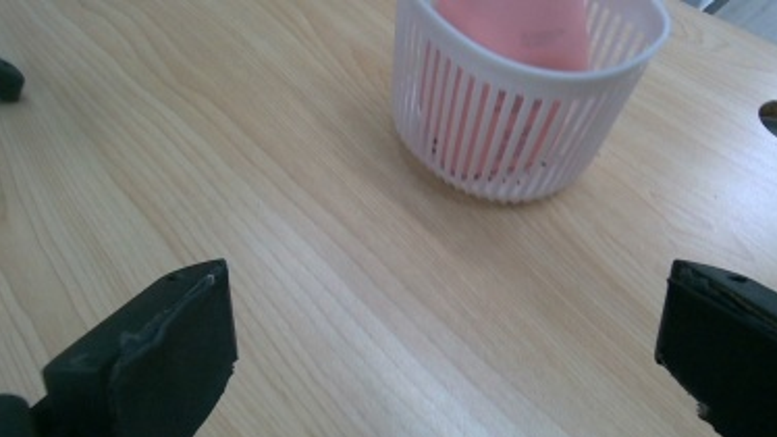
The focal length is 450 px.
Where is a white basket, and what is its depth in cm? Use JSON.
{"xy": [476, 98], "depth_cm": 19.1}
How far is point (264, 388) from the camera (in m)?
0.192
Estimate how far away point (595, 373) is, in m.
0.202
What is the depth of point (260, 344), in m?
0.203
